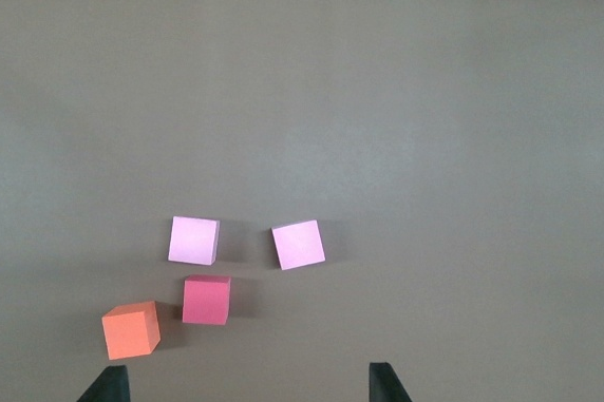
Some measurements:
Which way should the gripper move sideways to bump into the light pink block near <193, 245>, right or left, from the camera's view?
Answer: Left
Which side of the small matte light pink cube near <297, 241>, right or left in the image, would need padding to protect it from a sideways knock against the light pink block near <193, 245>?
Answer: Left
